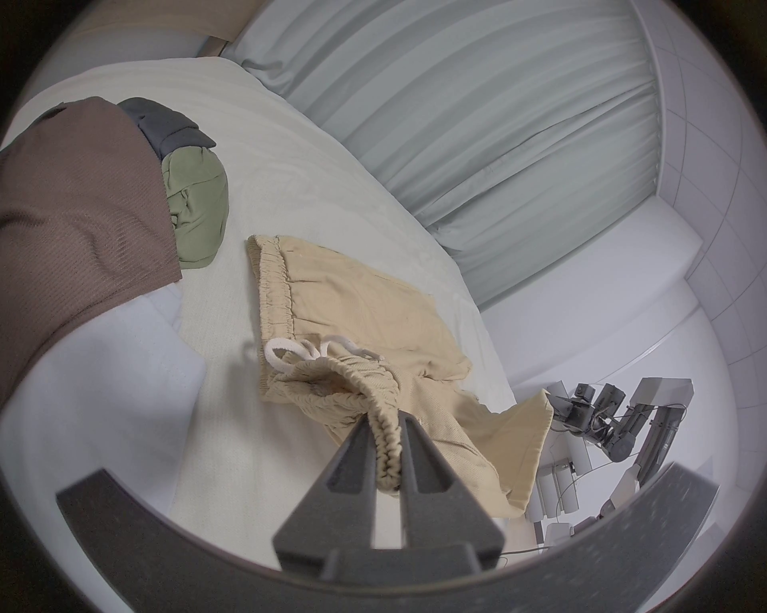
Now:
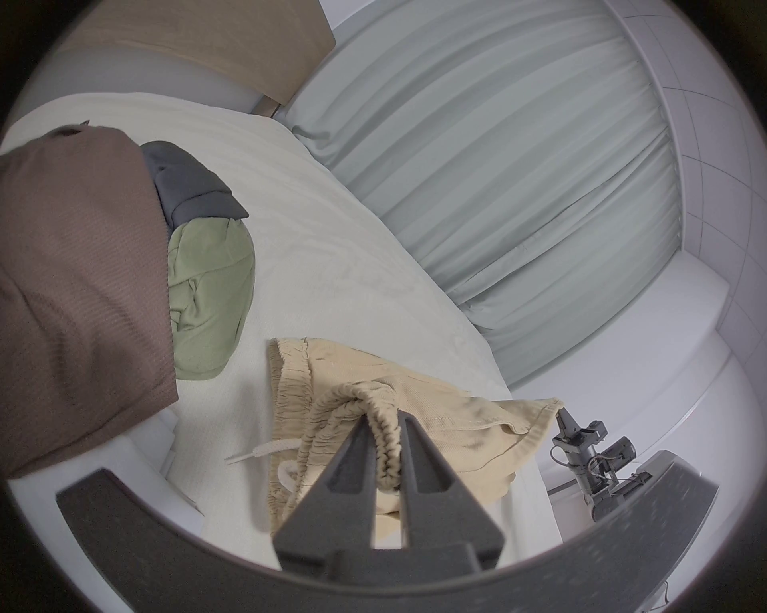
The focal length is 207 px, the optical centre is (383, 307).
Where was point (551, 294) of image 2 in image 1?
[518, 218]
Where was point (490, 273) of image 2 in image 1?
[457, 195]
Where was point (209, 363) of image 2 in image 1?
[203, 252]
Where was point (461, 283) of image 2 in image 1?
[427, 205]
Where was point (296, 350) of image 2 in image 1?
[270, 243]
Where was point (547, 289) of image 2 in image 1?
[514, 213]
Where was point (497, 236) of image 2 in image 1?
[464, 158]
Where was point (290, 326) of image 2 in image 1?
[263, 227]
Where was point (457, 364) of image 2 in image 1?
[421, 274]
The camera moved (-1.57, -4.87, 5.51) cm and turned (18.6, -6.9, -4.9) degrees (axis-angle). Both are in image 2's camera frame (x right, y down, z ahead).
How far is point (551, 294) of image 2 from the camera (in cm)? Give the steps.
Same point in image 1: (518, 218)
Lens distortion: too large to triangulate
Estimated depth ~ 122.5 cm
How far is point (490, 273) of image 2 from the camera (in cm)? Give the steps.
Same point in image 1: (457, 195)
Lens distortion: too large to triangulate
Estimated depth ~ 116.5 cm
